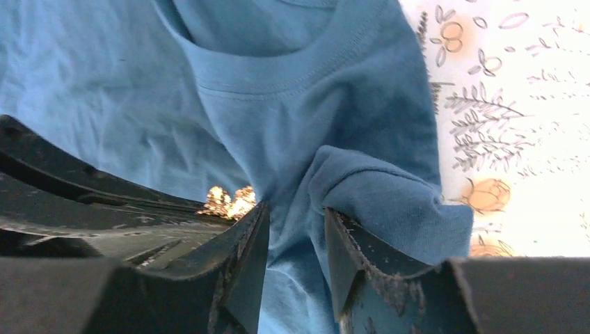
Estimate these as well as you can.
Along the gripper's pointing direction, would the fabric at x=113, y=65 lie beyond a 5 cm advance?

Yep

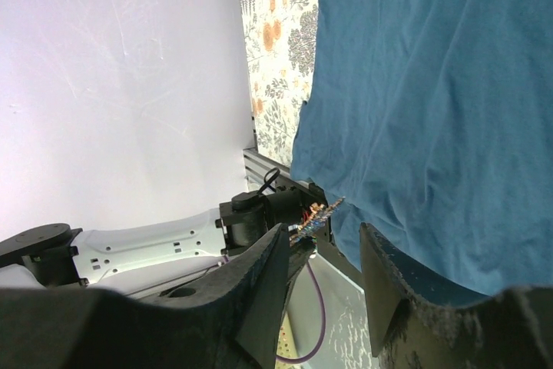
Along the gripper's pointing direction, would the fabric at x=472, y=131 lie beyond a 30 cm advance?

Nope

